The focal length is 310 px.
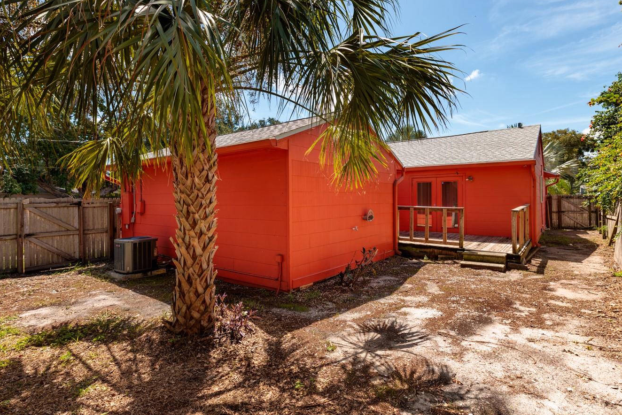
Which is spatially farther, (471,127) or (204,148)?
(471,127)

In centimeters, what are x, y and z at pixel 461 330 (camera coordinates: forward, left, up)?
(410, -206, -166)

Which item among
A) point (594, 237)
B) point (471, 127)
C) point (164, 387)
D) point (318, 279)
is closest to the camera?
point (164, 387)

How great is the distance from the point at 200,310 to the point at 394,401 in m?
2.40

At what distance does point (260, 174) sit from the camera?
20.8ft

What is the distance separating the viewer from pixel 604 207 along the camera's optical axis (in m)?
6.69

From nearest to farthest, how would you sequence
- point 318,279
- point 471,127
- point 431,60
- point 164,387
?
point 164,387 < point 431,60 < point 318,279 < point 471,127

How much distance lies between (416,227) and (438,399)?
9711 mm

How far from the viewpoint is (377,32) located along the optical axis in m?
3.91

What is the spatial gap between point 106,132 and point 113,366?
431 centimetres

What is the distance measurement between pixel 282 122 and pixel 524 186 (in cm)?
808

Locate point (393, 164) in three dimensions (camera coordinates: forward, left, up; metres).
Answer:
(9.24, -2.56, 1.33)

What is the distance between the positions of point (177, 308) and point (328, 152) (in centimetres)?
431

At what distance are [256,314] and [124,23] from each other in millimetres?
3952

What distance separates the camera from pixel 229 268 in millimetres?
7096

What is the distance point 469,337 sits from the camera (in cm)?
387

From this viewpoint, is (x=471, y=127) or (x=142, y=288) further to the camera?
(x=471, y=127)

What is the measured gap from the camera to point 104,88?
273 cm

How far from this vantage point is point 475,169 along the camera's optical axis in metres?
10.5

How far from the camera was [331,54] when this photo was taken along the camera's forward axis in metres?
3.72

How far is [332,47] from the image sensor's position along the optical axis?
3.75 metres

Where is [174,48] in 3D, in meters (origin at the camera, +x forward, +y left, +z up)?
(2.12, 0.91, 1.08)

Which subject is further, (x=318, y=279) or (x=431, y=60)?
(x=318, y=279)
